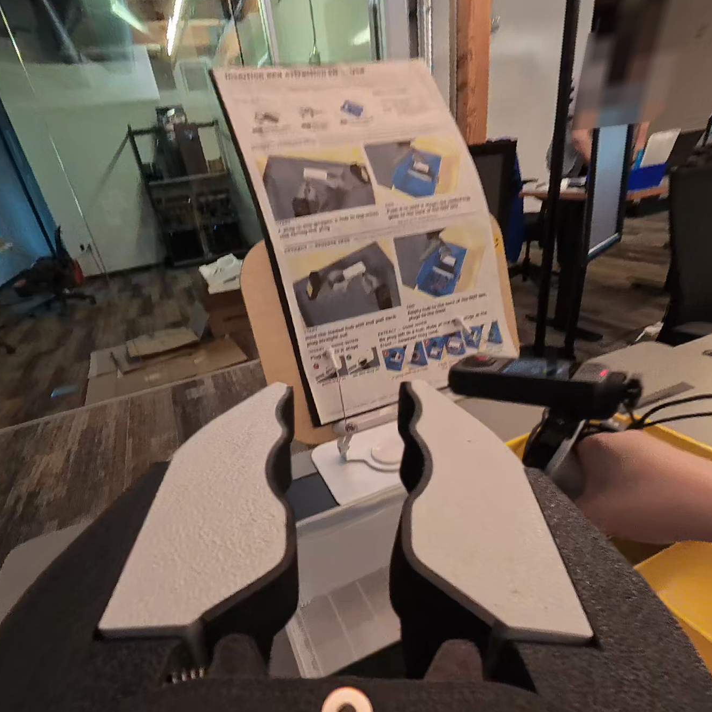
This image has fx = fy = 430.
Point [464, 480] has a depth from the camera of 8.7 cm.
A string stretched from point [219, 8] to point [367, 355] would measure 494.4 cm.
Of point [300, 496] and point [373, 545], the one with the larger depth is point [300, 496].
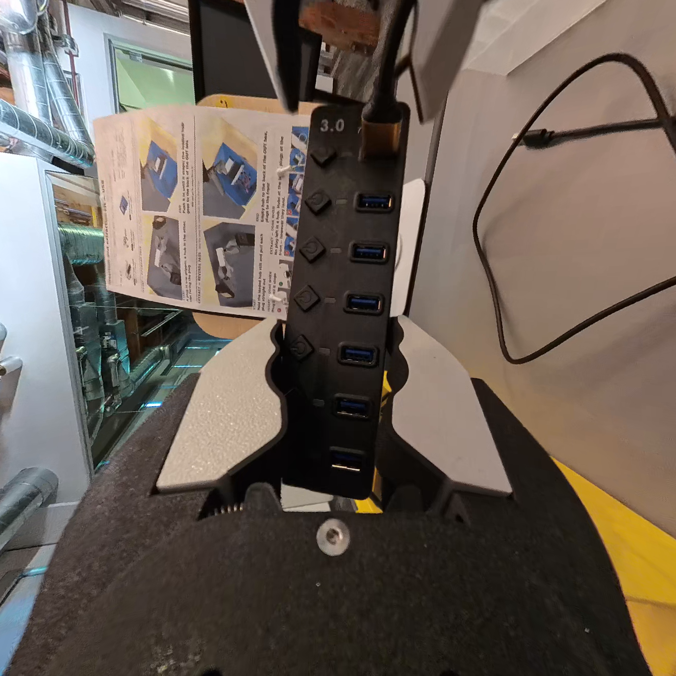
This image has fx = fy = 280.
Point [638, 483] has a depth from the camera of 19.0 cm.
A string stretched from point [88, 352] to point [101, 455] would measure 157.0 cm.
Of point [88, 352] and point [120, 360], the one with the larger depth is point [120, 360].
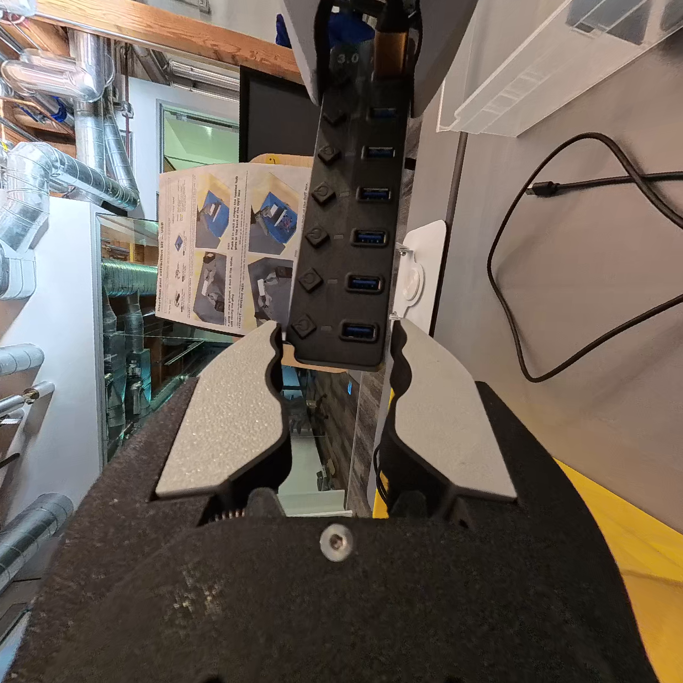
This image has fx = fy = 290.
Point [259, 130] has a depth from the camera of 84.5 cm.
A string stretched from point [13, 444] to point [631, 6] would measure 384.5 cm.
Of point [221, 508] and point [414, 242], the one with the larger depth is point [414, 242].
